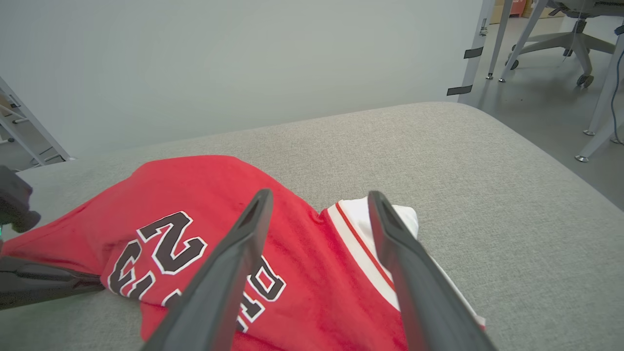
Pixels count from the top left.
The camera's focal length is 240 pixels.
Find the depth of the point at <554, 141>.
The depth is 103.9 centimeters.
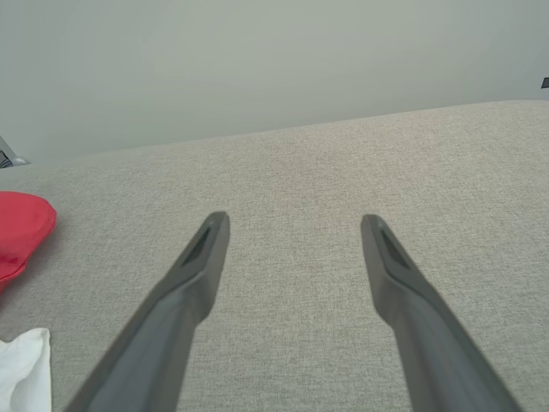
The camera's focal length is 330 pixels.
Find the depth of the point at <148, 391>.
The depth is 6.0 centimeters.
